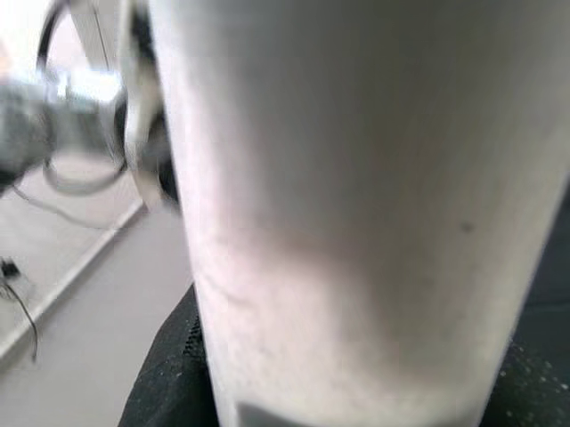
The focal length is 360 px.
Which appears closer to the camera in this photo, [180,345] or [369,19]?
[369,19]

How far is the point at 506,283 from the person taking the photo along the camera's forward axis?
6.1 cm

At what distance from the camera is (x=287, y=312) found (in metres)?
0.061

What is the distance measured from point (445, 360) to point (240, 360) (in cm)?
3.6

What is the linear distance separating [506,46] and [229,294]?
0.186ft

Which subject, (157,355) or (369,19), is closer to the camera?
(369,19)

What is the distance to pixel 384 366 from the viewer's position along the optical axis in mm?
61

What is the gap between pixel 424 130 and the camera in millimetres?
51

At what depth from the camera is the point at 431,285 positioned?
57mm

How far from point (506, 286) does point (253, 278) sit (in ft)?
0.141

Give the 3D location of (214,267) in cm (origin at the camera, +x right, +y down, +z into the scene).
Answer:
(-1.3, 1.0, 6.5)

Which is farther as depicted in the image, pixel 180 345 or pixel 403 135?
pixel 180 345

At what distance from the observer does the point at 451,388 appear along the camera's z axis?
6.3cm

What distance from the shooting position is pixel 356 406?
6.3 centimetres

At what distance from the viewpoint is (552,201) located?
2.37 inches

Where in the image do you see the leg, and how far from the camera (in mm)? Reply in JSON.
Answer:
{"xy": [356, 205], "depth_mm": 55}

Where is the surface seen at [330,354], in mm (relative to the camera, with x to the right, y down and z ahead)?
(8, 24, 61)

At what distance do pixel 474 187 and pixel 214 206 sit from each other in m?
0.041
